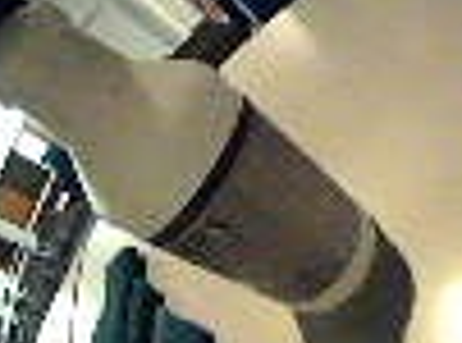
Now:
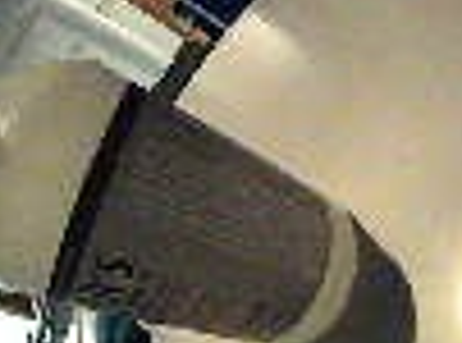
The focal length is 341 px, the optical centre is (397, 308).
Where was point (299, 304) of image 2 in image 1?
[329, 277]
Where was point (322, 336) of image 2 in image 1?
[338, 305]
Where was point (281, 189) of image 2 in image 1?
[332, 191]
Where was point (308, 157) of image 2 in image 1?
[338, 161]
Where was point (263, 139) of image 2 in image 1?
[295, 135]
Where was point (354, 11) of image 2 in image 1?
[390, 35]
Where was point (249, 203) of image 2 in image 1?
[311, 198]
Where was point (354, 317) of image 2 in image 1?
[366, 294]
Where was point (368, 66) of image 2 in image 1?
[397, 91]
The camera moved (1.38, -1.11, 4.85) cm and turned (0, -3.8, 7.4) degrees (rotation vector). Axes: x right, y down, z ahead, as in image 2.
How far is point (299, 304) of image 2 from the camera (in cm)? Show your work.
Same point in image 1: (329, 277)
Lens distortion: small
With the camera's turn undone = (329, 277) rotated by (0, 3.8, -7.4) degrees = (349, 285)
Disparity in x = 349 - 299 = 50 px
Pixels from centre = 349 - 397 = -48 px
Depth = (focal length · move right - pixels from centre · move ahead) / disparity = (341 · 1.38 - (-48) · 4.85) / 50 = (470.58 - (-232.8)) / 50 = 703.38 / 50 = 14.1 cm
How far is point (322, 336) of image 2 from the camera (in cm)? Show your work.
Same point in image 1: (338, 305)
Lens distortion: small
With the camera's turn undone = (338, 305) rotated by (0, 3.8, -7.4) degrees = (361, 311)
Disparity in x = 361 - 322 = 39 px
Pixels from centre = 361 - 397 = -36 px
Depth = (focal length · move right - pixels from centre · move ahead) / disparity = (341 · 1.38 - (-36) · 4.85) / 39 = (470.58 - (-174.6)) / 39 = 645.18 / 39 = 16.5 cm
